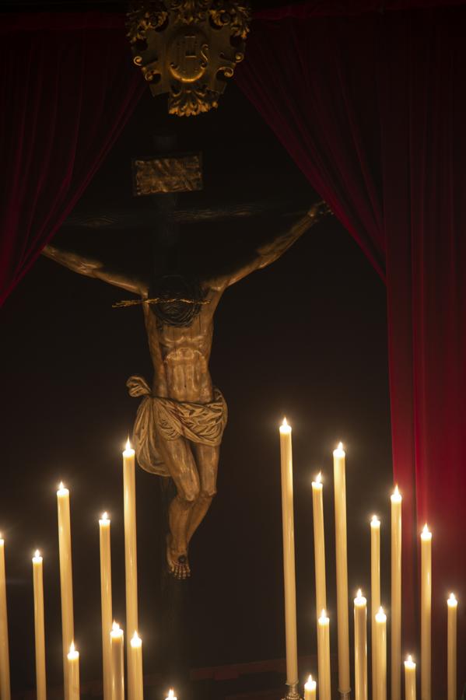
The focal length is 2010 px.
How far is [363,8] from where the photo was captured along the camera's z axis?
6.38m

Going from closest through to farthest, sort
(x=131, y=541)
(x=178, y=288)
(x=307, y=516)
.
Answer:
(x=131, y=541)
(x=178, y=288)
(x=307, y=516)

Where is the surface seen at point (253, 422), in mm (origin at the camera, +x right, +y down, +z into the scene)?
(74, 267, 7363)

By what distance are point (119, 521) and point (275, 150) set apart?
1.47m

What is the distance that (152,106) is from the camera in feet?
22.6

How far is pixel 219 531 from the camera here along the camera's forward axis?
7465 millimetres

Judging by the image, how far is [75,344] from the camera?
23.3 ft

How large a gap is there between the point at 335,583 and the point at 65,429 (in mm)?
1286

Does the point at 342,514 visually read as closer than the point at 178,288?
Yes

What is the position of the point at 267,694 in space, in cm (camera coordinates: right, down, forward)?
(13, 127, 741)

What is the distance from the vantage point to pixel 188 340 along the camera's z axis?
21.6 feet

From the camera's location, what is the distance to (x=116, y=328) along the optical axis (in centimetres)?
714

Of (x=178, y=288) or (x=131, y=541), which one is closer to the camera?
(x=131, y=541)

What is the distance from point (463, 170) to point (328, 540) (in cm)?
168

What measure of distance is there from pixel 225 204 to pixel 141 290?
0.40 meters

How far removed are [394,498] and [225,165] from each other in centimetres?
193

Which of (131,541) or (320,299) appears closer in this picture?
(131,541)

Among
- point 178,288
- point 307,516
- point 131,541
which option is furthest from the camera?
point 307,516

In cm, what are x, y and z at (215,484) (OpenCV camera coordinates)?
(-6, 47, 697)

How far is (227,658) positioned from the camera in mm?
7551

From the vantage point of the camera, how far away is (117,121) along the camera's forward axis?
635 centimetres

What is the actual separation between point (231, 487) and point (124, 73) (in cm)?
178

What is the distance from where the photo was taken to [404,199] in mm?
6570
